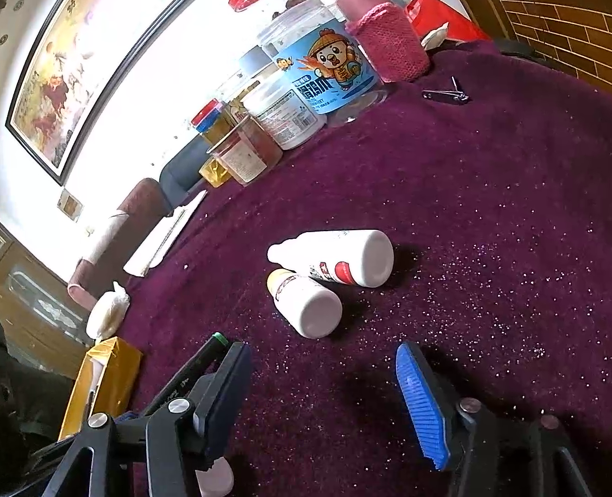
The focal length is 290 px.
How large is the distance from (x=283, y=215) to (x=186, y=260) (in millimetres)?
205

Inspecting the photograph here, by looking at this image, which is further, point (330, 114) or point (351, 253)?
point (330, 114)

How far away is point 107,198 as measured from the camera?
1.979 meters

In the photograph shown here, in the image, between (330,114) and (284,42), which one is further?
(330,114)

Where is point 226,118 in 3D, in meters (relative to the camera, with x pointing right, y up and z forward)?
(-0.111, 0.182, 0.368)

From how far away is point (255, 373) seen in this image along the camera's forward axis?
17.0 centimetres

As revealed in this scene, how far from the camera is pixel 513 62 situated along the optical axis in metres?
0.133

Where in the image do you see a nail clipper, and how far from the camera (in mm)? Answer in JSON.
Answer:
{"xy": [447, 93], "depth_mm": 227}

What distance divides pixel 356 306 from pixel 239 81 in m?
1.697

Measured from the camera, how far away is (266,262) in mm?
249

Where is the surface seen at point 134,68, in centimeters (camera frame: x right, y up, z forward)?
(-108.1, 115.9, 134.3)

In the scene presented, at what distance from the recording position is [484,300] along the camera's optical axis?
0.109m

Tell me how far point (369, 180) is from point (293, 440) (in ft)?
0.638

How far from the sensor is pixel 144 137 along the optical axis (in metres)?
1.675

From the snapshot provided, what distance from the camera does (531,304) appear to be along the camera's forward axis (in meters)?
0.092

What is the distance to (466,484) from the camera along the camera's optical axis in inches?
1.54

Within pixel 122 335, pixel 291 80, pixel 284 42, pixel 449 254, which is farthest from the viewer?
pixel 122 335

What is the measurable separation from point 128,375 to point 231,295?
0.185m
